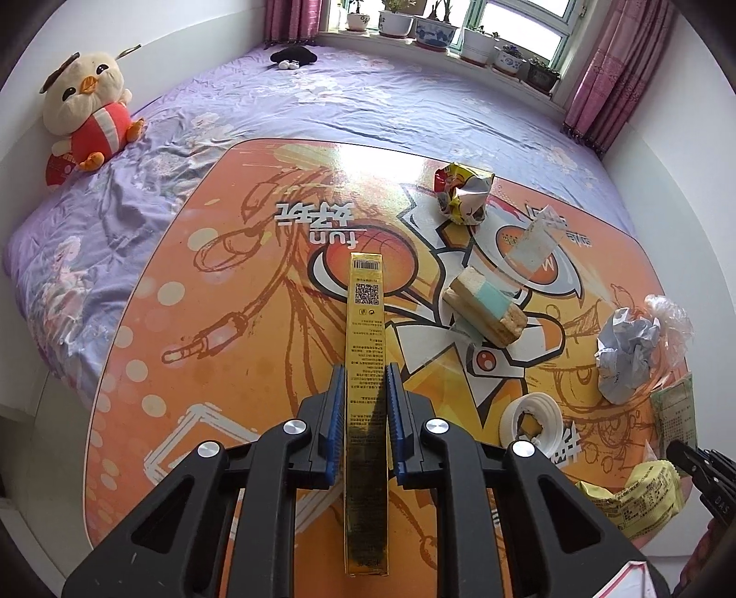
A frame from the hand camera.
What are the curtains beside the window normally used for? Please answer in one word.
Shading
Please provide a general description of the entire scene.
A black gripper is positioned around a slender, shiny package on a colourful printed surface, with crumpled wrappers and other litter to the right. Behind it is a surface covered with purple floral fabric, on which a plush bird rests. Potted plants line a windowsill at the back, framed by pink curtains.
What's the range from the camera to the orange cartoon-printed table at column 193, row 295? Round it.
Approx. 0.14 metres
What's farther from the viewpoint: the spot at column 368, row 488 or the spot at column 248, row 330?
The spot at column 248, row 330
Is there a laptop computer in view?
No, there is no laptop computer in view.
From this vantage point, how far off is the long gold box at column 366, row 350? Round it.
Approx. 0.12 metres
